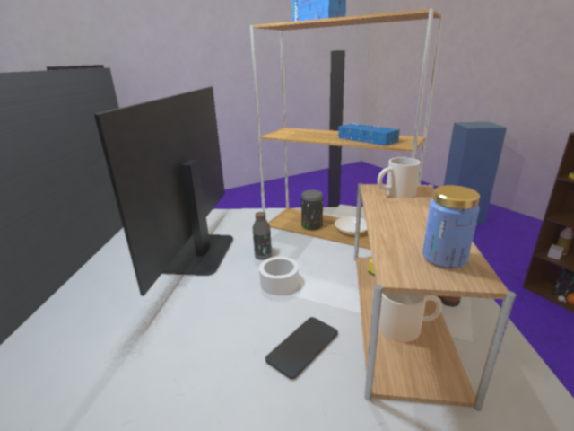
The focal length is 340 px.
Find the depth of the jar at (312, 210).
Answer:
1085 mm
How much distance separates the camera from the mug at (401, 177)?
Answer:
757 mm
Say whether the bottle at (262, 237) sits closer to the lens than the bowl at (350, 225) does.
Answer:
yes
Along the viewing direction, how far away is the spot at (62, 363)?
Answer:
660 mm
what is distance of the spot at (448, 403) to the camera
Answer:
554 mm
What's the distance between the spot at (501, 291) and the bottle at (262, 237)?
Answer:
603 mm
